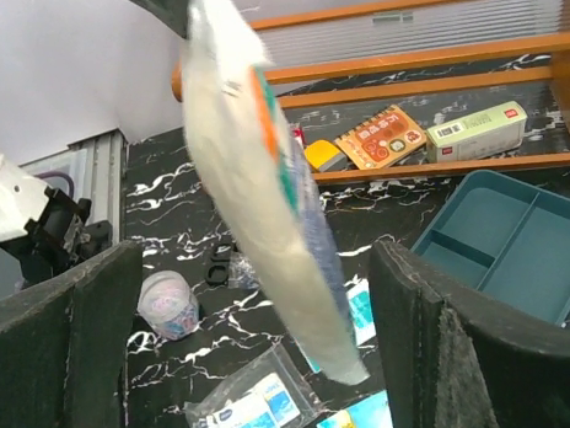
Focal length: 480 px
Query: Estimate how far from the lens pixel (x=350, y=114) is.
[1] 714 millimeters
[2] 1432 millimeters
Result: [1] 714 millimeters
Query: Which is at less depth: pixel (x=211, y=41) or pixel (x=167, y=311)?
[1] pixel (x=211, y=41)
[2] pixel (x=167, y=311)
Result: [1] pixel (x=211, y=41)
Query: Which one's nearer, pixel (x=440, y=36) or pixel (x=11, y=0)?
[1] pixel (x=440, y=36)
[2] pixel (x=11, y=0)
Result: [1] pixel (x=440, y=36)
